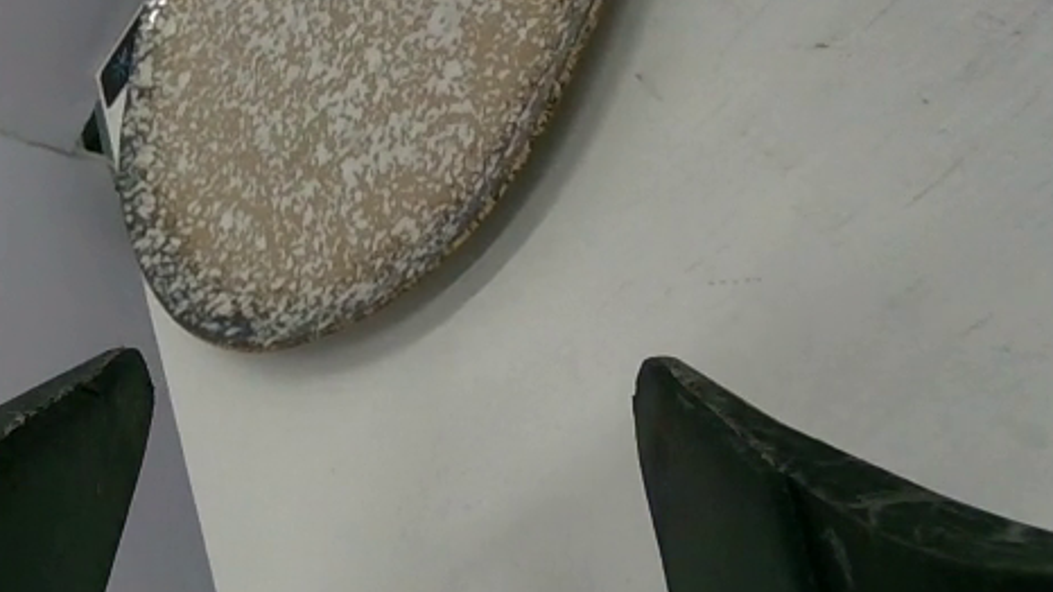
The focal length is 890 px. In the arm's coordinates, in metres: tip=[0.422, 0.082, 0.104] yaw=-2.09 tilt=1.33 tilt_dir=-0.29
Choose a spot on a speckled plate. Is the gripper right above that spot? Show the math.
Speckled plate: at (342, 64)
Spot straight below the gripper: (659, 446)
Error right in the picture ≈ -0.110 m
Error up in the picture ≈ 0.152 m
Picture right, in the arm's axes = (cos(yaw), sin(yaw)) = (cos(-2.09), sin(-2.09)) = (-0.496, -0.868)
Picture up, in the arm's axes = (-sin(yaw), cos(yaw)) = (0.868, -0.496)
Move = error right * picture right + error up * picture up = -0.110 * (-0.496, -0.868) + 0.152 * (0.868, -0.496) = (0.186, 0.020) m
New position = tip + move = (0.422, 0.082) + (0.186, 0.020) = (0.608, 0.102) m
Length of the move = sqrt(0.186^2 + 0.020^2) = 0.187 m
Lined up (within 0.02 m)? 0.187 >= 0.02, so no
